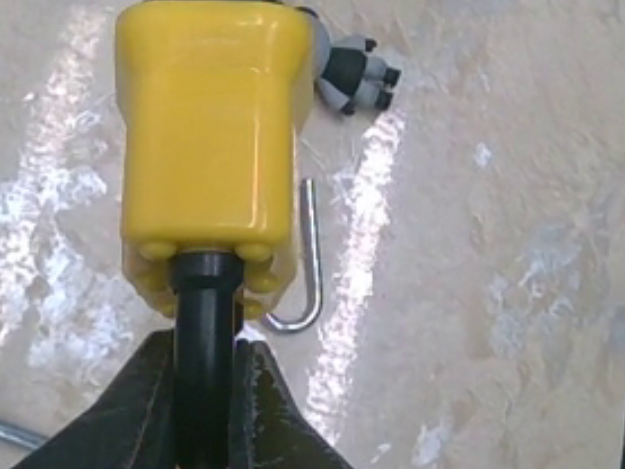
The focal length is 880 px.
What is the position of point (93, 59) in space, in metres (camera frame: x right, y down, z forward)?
(-0.077, -0.061, 0.303)

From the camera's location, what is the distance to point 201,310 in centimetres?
11.6

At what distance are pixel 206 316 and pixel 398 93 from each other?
0.228 metres

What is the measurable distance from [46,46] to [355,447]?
0.569ft

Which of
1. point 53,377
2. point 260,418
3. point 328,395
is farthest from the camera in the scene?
point 328,395

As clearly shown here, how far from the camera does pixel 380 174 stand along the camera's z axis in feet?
1.054

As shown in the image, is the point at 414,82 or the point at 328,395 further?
the point at 414,82

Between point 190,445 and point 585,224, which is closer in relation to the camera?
point 190,445

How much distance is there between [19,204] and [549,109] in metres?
0.202

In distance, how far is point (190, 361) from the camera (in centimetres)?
11.6

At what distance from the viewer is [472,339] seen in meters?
0.317

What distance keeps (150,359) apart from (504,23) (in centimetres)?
26.3

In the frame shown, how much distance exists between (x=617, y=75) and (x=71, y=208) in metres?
0.220

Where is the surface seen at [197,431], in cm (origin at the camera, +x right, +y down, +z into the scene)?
(-1.5, 2.6, 11.5)

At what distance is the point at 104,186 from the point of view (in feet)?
0.966

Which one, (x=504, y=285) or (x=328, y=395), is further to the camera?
(x=504, y=285)

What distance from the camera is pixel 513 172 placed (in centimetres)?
33.6

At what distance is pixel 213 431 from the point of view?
0.116m

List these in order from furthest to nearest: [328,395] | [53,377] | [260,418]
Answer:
[328,395] → [53,377] → [260,418]

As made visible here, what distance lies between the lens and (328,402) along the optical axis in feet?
0.979

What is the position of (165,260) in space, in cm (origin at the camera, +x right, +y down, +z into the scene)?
(-2.0, 0.3, 11.7)

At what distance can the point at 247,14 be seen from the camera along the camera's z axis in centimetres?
11.9

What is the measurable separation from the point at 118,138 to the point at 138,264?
0.191 meters
